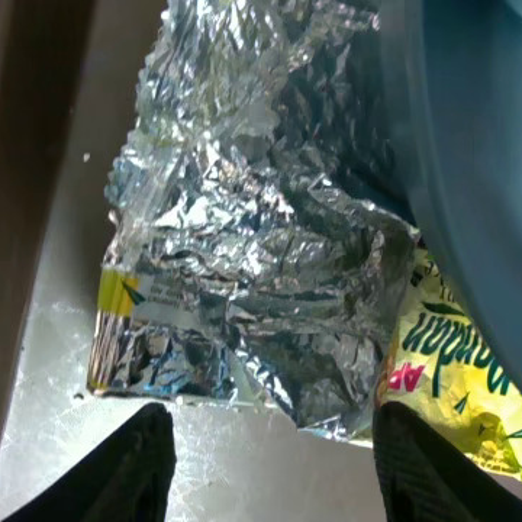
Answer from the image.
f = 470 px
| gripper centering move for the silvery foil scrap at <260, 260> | 1 millimeter to the left, 32 millimeters up |
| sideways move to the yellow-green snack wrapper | 46 millimeters to the right |
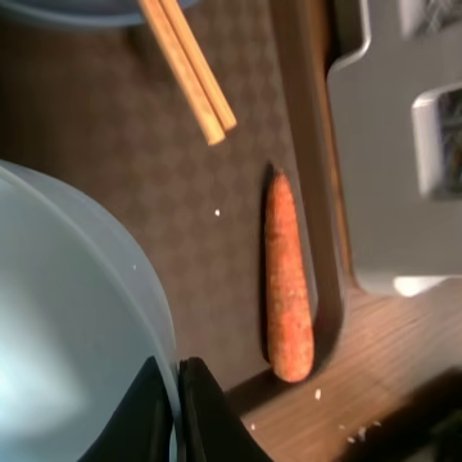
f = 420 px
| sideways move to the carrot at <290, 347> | 73 millimeters to the right |
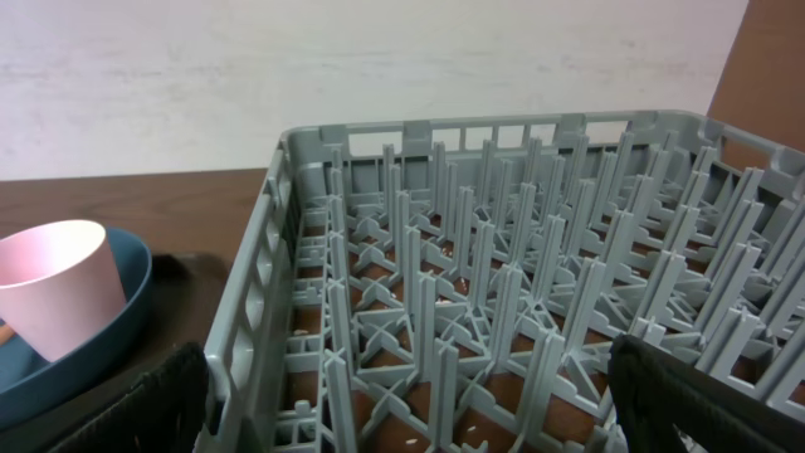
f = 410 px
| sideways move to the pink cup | 211 millimeters to the left |
